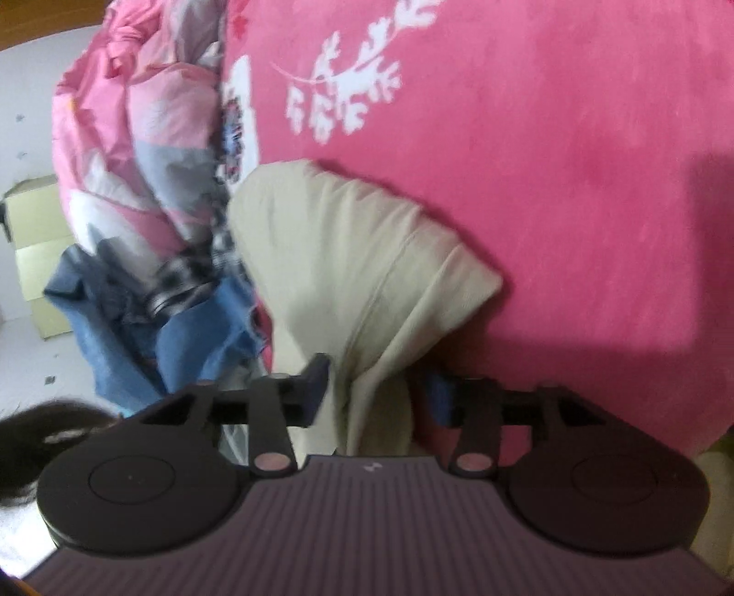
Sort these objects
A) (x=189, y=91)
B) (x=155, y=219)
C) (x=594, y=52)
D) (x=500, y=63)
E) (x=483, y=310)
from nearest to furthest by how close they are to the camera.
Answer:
(x=594, y=52), (x=500, y=63), (x=483, y=310), (x=189, y=91), (x=155, y=219)

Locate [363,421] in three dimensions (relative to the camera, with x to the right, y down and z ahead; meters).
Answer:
(-0.004, 0.048, 0.126)

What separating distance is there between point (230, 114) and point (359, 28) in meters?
0.29

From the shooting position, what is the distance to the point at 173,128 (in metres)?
0.33

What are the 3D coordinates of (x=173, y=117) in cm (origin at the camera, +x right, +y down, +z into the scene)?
(-24.6, -21.9, 32.6)

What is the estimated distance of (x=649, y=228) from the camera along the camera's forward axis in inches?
2.56

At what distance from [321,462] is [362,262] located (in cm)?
7.8

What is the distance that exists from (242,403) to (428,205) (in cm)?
9.6

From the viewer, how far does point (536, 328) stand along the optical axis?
10.2cm

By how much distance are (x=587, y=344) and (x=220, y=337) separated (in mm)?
486

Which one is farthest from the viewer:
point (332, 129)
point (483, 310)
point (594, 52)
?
point (332, 129)

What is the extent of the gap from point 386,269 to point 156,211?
0.48 m

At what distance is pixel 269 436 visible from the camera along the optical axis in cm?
6.6

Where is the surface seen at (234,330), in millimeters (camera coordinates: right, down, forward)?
(-206, 52, 478)

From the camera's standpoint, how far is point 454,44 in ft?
0.33

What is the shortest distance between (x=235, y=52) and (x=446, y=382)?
1.475ft

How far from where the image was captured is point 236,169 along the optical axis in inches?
14.67

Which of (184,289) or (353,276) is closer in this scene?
(353,276)

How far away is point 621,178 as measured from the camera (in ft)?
0.23

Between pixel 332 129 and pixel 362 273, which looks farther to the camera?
pixel 332 129

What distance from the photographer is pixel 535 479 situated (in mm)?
50

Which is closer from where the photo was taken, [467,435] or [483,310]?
[467,435]

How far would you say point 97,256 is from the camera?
421 mm
